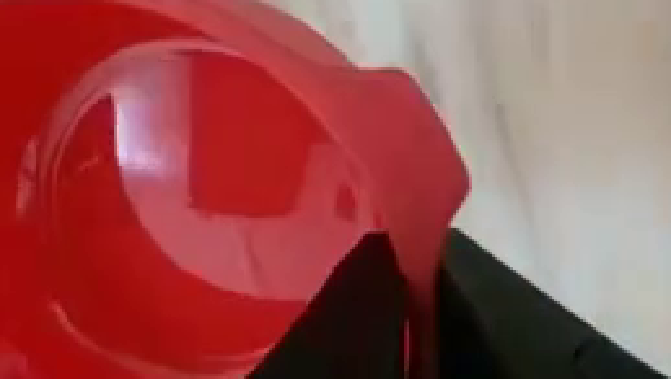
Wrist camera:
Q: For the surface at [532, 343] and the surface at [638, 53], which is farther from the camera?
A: The surface at [638, 53].
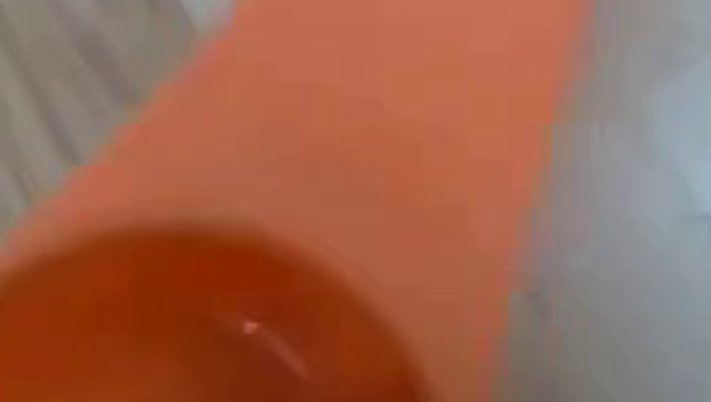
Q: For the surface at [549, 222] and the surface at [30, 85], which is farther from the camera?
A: The surface at [30, 85].
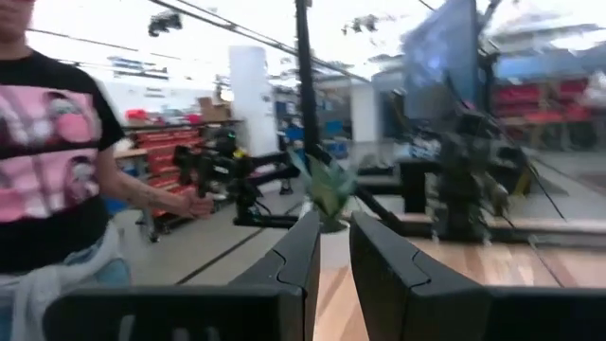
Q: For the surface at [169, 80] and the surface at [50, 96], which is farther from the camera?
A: The surface at [169, 80].
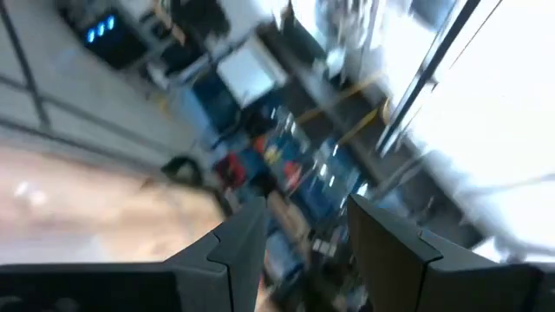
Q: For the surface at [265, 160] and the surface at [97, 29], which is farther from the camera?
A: The surface at [265, 160].
